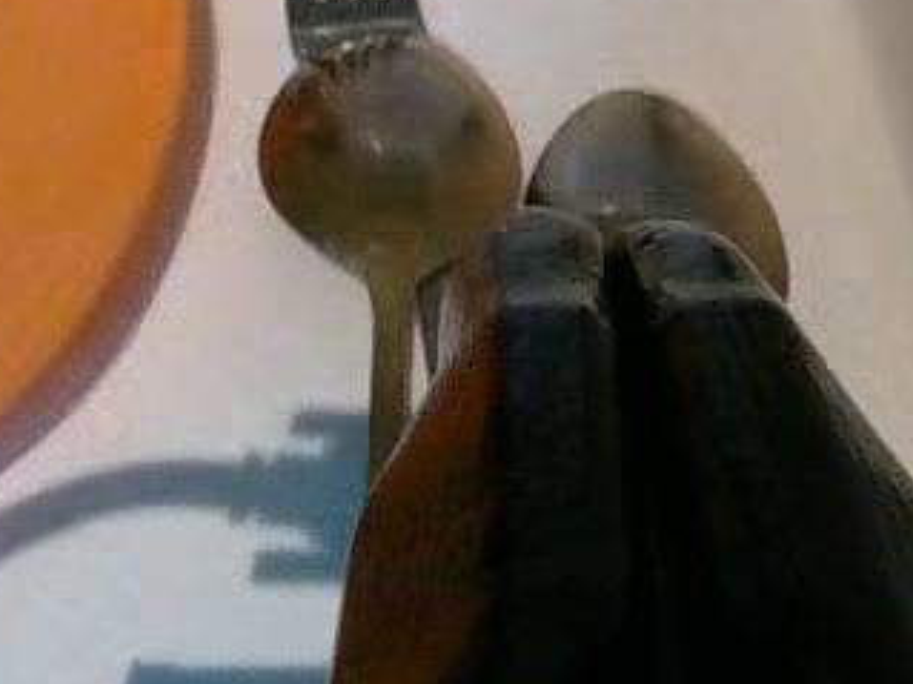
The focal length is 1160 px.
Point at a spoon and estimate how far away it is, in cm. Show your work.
Pixel: (631, 158)
Edges: (557, 134), (774, 215)
Size in pixels = √((774 - 557)² + (215 - 134)²) = 232 px
Actual size ≈ 4.0 cm
Distance from the camera = focal length · actual size / size in pixels = 1160 · 4.0 / 232 = 20.0 cm
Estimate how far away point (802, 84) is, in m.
0.225
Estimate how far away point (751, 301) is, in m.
0.078
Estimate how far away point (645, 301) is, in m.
0.082
